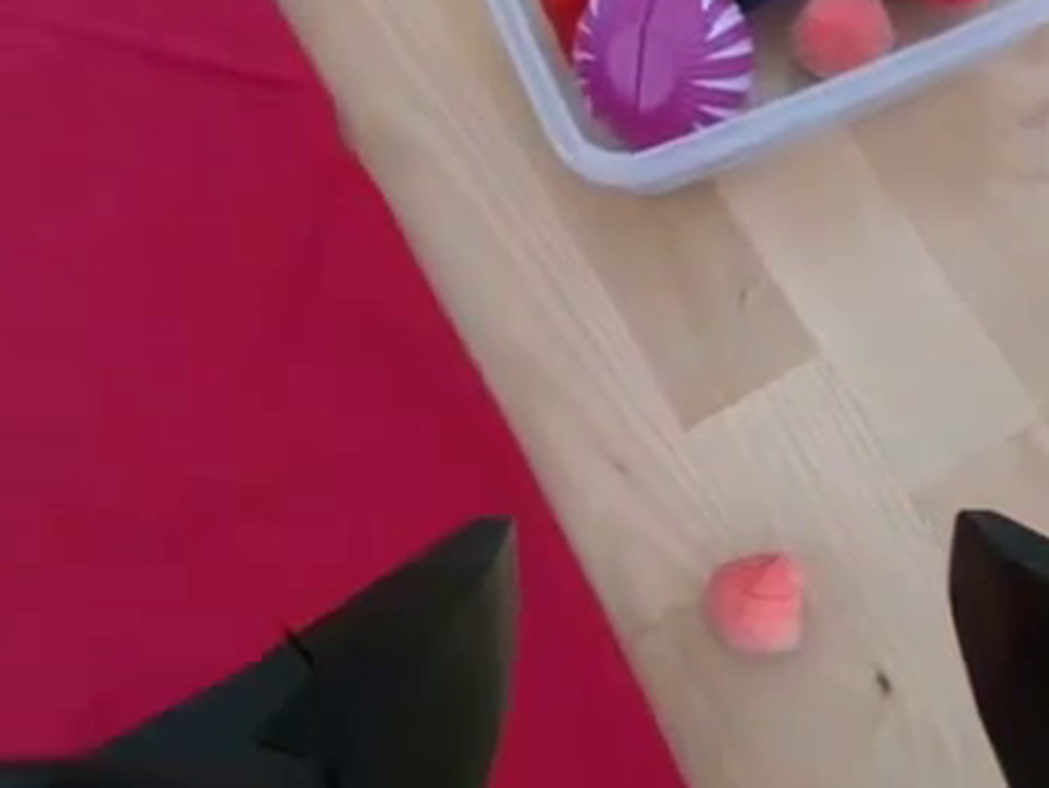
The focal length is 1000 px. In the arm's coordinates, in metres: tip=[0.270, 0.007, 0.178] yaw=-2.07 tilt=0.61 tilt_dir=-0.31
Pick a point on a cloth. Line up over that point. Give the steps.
Cloth: pixel (72, 414)
Spot straight below the gripper: (752, 598)
Gap right in the image ≈ -0.217 m
Gap up in the image ≈ 0.057 m
Image right, in the arm's axes = (cos(yaw), sin(yaw)) = (cos(-2.07), sin(-2.07)) = (-0.479, -0.878)
Image up, in the arm's axes = (-sin(yaw), cos(yaw)) = (0.878, -0.479)
Move = gap right * image right + gap up * image up = -0.217 * (-0.479, -0.878) + 0.057 * (0.878, -0.479) = (0.154, 0.163) m
Goal = tip + move = (0.270, 0.007) + (0.154, 0.163) = (0.424, 0.170) m
Length of the move = sqrt(0.154^2 + 0.163^2) = 0.224 m
Lined up already (within 0.02 m)? 0.224 >= 0.02, so no
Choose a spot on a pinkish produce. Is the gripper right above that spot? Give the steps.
Pinkish produce: pixel (662, 35)
Spot straight below the gripper: (752, 598)
Gap right in the image ≈ -0.022 m
Gap up in the image ≈ 0.157 m
Image right, in the arm's axes = (cos(yaw), sin(yaw)) = (cos(-2.07), sin(-2.07)) = (-0.479, -0.878)
Image up, in the arm's axes = (-sin(yaw), cos(yaw)) = (0.878, -0.479)
Move = gap right * image right + gap up * image up = -0.022 * (-0.479, -0.878) + 0.157 * (0.878, -0.479) = (0.148, -0.056) m
Goal = tip + move = (0.270, 0.007) + (0.148, -0.056) = (0.418, -0.049) m
Length of the move = sqrt(0.148^2 + (-0.056)^2) = 0.158 m
Lined up (within 0.02 m)? 0.158 >= 0.02, so no
